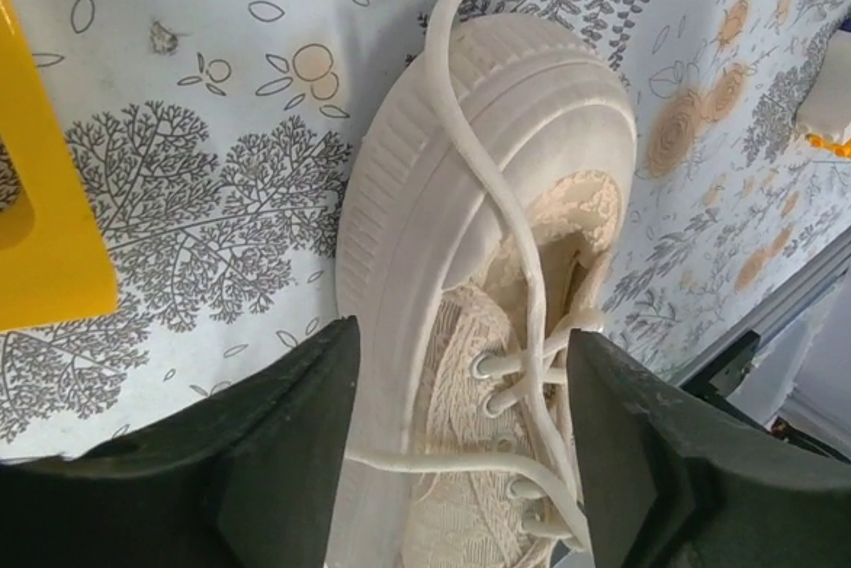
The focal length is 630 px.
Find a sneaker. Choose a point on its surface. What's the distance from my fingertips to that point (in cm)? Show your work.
Where the fingertips would meet: at (467, 342), depth ~ 14.9 cm
Sneaker: at (458, 507), depth ~ 20.8 cm
Forward = object depth - fingertip depth = 20.8 - 14.9 = 5.9 cm
Right of the fingertips ~ -0.4 cm
Down from the fingertips ~ 6.3 cm
Straight-line distance = sqrt(forward**2 + right**2 + down**2) = sqrt(5.9**2 + (-0.4)**2 + 6.3**2) = 8.6 cm
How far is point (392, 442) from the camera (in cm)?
20.4
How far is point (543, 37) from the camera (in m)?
0.17
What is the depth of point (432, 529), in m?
0.22
